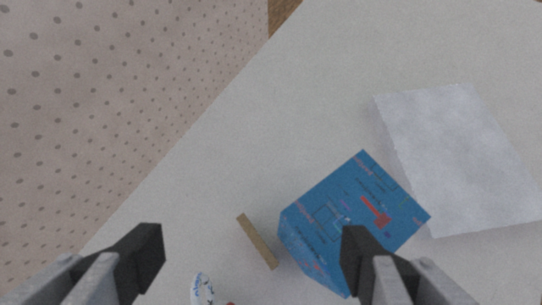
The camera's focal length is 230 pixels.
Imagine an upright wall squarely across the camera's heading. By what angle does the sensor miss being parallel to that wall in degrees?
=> 66
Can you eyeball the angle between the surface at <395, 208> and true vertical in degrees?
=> 90
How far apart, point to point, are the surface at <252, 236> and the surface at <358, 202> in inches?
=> 6.6
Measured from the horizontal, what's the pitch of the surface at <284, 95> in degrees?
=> 0
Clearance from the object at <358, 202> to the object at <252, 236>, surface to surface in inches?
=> 0.8
